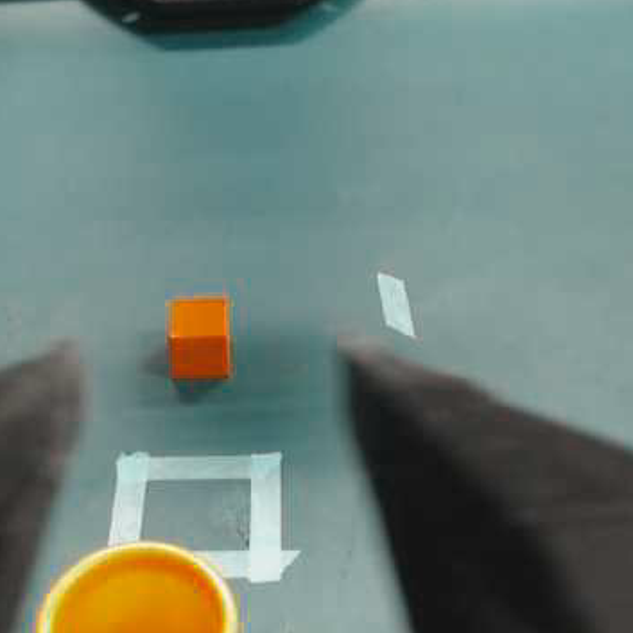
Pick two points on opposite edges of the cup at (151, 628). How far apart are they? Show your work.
Physical size ≈ 5.6 cm
Edges: (36, 628), (237, 628)
Apparent size = 237 - 36 = 201 px
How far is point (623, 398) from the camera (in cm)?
45.2
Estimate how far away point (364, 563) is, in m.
0.40
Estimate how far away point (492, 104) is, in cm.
65.3
